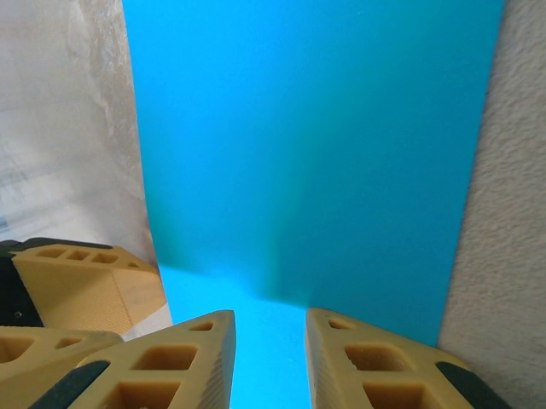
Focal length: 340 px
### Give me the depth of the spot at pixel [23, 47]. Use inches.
7 in

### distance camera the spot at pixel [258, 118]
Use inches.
3 in

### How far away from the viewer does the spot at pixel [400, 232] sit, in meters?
0.07 m

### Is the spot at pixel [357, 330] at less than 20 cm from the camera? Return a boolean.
true

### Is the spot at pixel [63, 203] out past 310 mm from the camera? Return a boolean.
false

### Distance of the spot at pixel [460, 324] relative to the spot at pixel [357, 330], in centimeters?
2 cm

